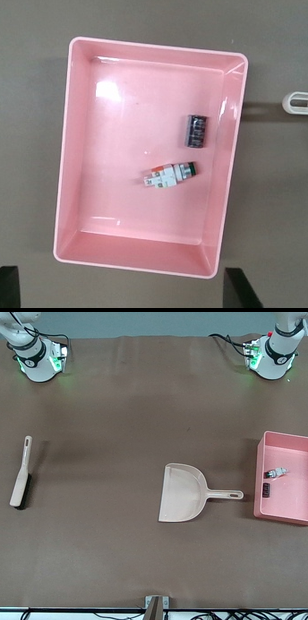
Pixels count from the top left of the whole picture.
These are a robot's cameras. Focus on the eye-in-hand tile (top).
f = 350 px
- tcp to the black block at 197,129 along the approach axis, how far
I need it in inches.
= 15.6
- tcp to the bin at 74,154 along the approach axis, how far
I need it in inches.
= 14.9
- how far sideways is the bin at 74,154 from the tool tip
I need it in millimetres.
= left 98
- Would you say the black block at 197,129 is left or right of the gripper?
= right
